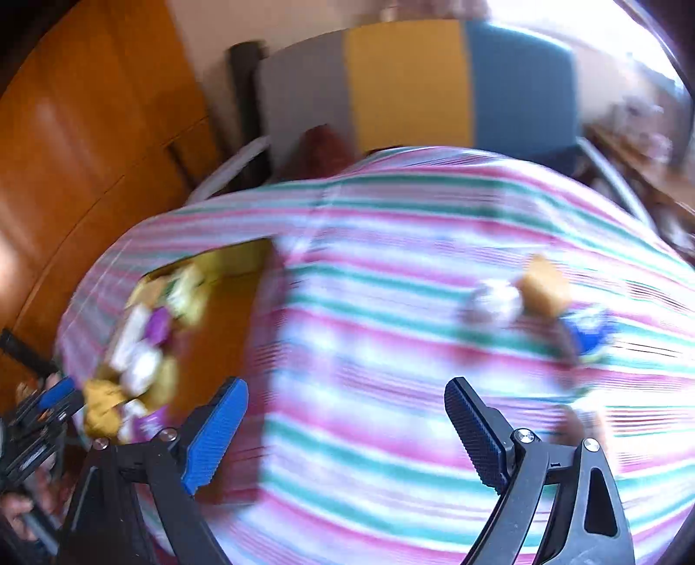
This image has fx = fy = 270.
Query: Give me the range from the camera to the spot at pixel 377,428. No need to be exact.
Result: 20 cm
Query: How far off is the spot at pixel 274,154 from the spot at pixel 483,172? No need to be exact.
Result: 89 cm
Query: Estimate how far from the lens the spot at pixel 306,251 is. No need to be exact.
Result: 35 cm
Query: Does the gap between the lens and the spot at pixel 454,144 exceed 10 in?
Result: yes
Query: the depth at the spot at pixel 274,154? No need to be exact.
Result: 93 cm
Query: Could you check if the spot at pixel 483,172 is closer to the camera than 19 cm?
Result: no
